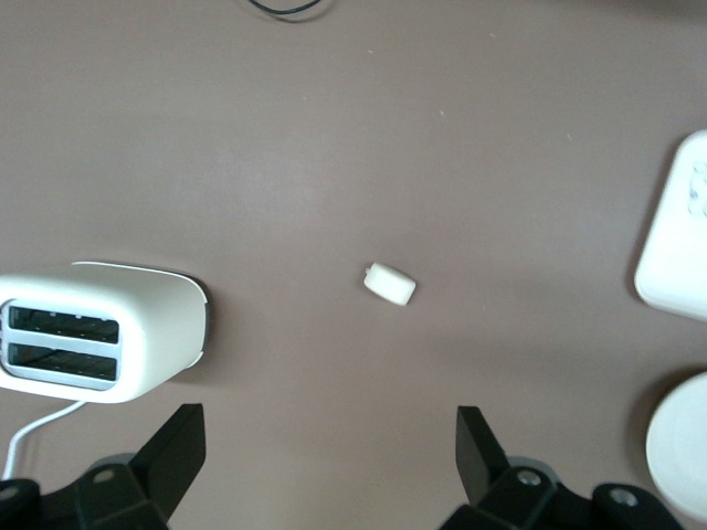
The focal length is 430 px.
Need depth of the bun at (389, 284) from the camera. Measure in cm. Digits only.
55.2
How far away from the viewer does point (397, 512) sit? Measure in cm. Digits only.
60.9
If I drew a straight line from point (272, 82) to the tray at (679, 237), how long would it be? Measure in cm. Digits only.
56.3
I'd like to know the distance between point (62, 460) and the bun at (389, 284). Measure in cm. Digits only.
57.4
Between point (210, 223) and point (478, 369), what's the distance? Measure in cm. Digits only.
41.9
